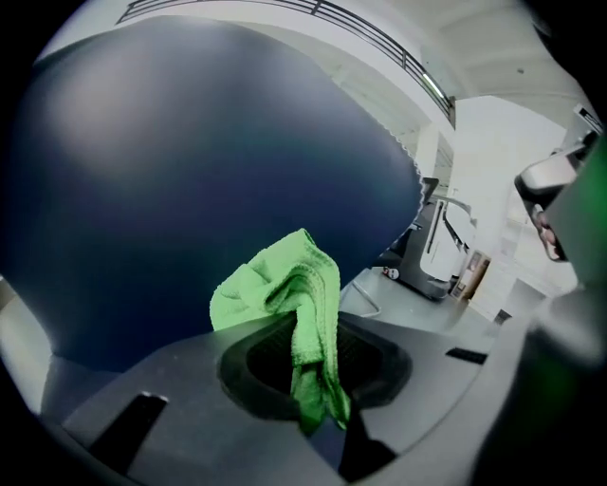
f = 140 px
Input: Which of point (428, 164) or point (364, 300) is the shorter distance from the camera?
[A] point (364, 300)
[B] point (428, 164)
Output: [A]
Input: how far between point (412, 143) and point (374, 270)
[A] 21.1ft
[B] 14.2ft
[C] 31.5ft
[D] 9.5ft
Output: [D]
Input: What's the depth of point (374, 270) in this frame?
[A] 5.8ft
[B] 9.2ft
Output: [A]
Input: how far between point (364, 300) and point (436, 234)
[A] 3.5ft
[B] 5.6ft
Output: [A]
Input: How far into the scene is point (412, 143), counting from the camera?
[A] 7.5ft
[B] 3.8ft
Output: [A]
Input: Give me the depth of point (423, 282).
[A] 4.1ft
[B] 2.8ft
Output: [A]
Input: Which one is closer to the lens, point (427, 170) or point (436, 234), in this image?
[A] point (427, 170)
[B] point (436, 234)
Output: [B]
